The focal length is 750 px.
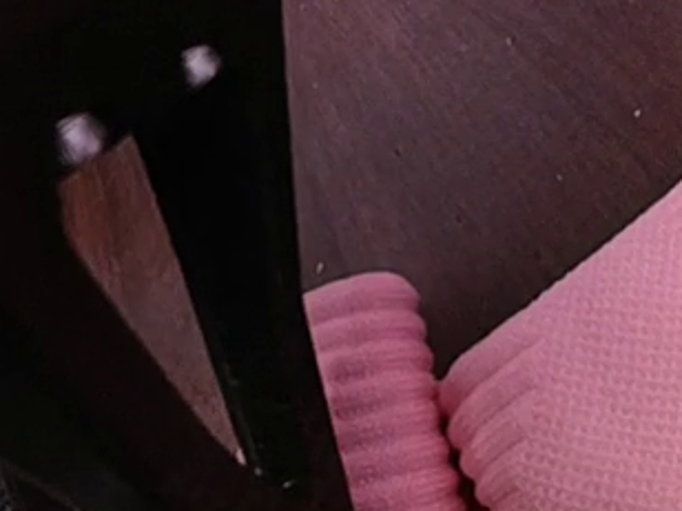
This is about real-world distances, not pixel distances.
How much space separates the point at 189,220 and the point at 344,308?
0.119 ft

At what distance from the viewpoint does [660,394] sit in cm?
8.2

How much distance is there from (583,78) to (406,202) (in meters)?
0.043

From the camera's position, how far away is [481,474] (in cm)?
9.3

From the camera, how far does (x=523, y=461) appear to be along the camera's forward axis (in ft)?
0.291

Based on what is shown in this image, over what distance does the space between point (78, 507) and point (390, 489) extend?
0.158 ft

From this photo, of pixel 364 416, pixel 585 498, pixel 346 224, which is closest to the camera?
pixel 585 498

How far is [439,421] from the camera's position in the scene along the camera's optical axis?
4.18 inches

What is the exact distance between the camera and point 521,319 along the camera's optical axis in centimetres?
10.1

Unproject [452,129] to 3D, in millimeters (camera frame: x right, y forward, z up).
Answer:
(23, 150, 25)

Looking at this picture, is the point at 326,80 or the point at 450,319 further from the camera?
the point at 326,80

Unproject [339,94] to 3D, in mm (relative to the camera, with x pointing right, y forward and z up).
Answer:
(0, 179, 39)

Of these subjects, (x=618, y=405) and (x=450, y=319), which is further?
(x=450, y=319)

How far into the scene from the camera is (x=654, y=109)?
120 millimetres

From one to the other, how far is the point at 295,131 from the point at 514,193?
70 millimetres

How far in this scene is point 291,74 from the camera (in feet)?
0.645

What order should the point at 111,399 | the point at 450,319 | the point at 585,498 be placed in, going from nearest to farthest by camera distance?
1. the point at 111,399
2. the point at 585,498
3. the point at 450,319

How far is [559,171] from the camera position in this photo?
0.422 feet

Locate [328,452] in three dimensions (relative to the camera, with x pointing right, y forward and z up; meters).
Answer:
(-0.001, 0.090, -0.024)

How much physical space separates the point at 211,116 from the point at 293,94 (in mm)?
114

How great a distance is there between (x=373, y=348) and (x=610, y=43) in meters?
0.073

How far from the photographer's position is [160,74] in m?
0.064

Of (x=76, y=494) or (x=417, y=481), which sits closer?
(x=76, y=494)
